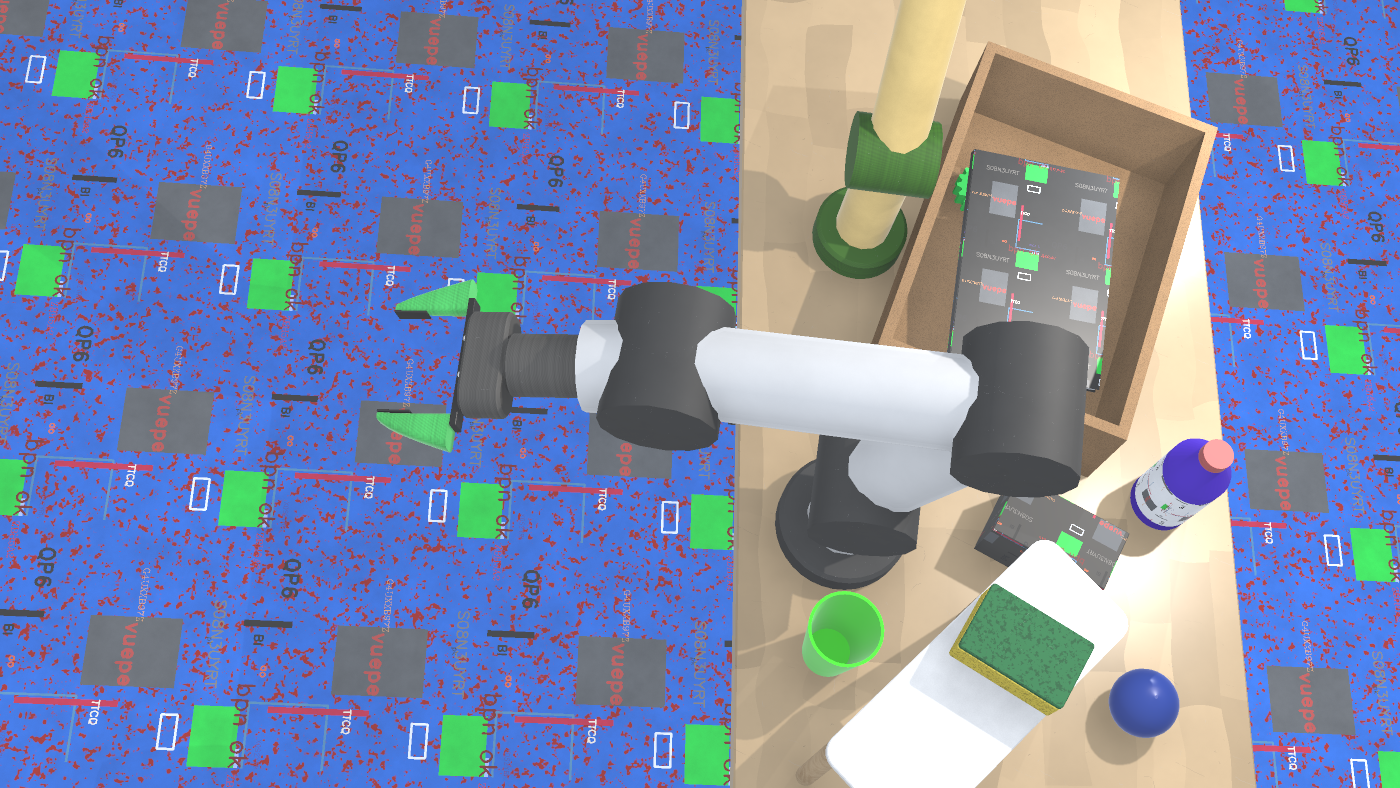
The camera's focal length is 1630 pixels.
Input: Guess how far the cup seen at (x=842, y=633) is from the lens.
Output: roughly 1.61 m
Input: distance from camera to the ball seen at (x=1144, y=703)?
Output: roughly 1.56 m
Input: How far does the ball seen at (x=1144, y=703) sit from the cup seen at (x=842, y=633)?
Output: roughly 0.30 m
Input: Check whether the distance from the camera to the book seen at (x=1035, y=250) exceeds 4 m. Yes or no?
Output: no
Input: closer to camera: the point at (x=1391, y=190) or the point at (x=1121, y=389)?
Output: the point at (x=1121, y=389)
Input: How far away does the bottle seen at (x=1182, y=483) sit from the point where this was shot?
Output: roughly 1.59 m
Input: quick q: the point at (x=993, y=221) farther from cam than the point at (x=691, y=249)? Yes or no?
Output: no
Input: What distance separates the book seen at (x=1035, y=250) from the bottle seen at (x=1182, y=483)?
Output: roughly 0.29 m
